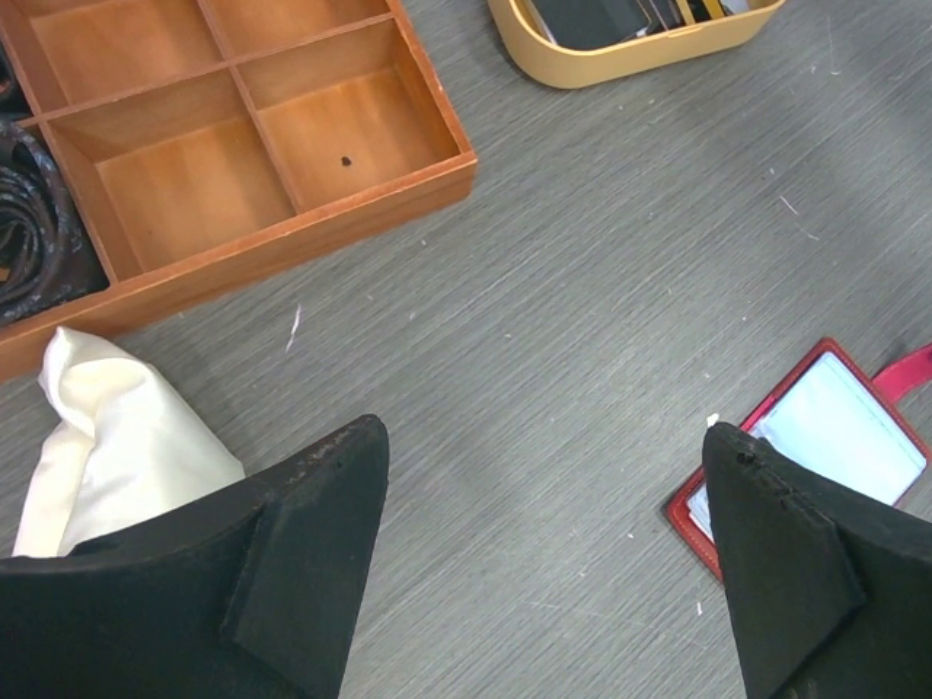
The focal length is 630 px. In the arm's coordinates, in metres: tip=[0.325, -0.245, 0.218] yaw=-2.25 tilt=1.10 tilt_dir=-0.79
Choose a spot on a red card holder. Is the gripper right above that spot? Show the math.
Red card holder: at (928, 363)
Where the gripper would land: (469, 462)
Gap right in the image ≈ 0.281 m
Gap up in the image ≈ 0.061 m
Image right, in the arm's axes = (cos(yaw), sin(yaw)) = (cos(-2.25), sin(-2.25)) = (-0.628, -0.778)
Image up, in the arm's axes = (-sin(yaw), cos(yaw)) = (0.778, -0.628)
Move = gap right × image right + gap up × image up = 0.281 × (-0.628, -0.778) + 0.061 × (0.778, -0.628) = (-0.129, -0.257) m
Goal = tip + move = (0.325, -0.245) + (-0.129, -0.257) = (0.196, -0.502) m
Distance to move = √((-0.129)² + (-0.257)²) = 0.288 m
Lined up (within 0.02 m)? 0.288 ≥ 0.02, so no
